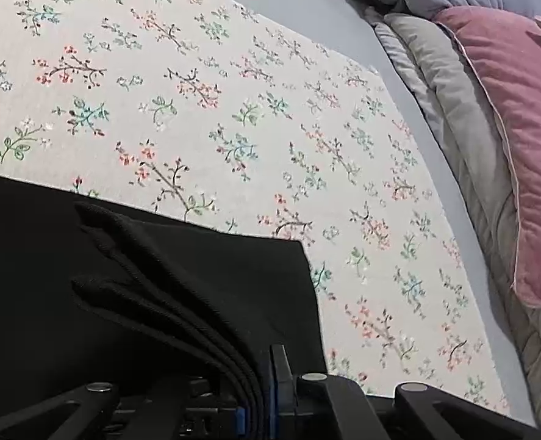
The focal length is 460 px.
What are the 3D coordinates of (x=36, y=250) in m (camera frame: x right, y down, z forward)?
(-0.114, 0.014, 0.197)

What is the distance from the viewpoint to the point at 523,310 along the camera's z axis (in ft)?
1.502

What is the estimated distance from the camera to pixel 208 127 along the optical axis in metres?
0.334

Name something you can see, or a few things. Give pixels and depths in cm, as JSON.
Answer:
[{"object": "floral sheet", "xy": [85, 66], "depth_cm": 29.6}, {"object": "black pants", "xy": [172, 285], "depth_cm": 12.1}]

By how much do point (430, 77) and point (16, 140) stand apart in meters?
0.615

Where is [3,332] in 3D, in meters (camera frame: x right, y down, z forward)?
(-0.118, 0.048, 0.168)

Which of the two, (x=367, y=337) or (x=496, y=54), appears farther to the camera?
(x=496, y=54)

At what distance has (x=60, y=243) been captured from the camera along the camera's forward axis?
0.678 feet

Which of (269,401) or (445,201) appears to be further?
(445,201)

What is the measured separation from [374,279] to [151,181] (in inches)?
7.50

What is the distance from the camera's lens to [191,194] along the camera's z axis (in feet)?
0.952

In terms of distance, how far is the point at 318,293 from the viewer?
304mm

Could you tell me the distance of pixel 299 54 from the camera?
0.520m

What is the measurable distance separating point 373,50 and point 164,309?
0.691 metres

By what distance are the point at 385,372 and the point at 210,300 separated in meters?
0.222

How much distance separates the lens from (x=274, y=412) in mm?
101

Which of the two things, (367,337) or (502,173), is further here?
(502,173)

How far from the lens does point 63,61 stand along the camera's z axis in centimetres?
28.7
